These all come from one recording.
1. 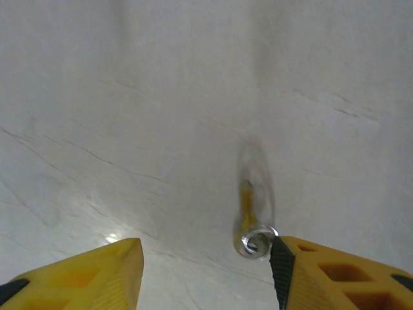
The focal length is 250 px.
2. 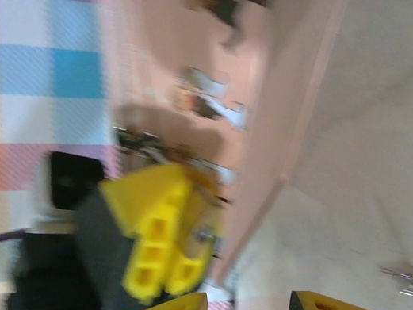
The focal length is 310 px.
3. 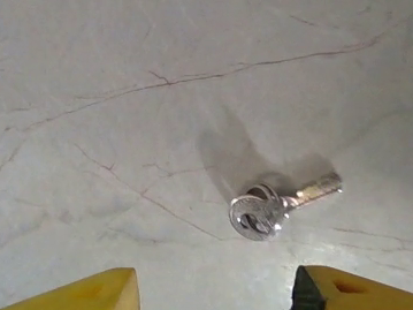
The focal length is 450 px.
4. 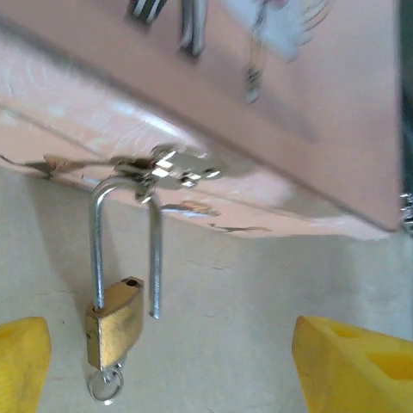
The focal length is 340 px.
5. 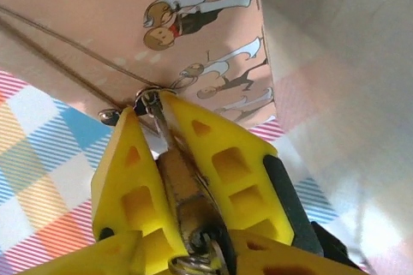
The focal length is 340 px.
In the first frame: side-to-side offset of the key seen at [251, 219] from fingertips 2 cm right
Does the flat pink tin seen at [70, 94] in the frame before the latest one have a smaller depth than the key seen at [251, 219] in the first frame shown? yes
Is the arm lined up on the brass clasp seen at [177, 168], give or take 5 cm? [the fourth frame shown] yes
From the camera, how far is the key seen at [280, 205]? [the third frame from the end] 13 cm
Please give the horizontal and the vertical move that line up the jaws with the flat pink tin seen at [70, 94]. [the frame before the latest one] 2 cm left; 6 cm up
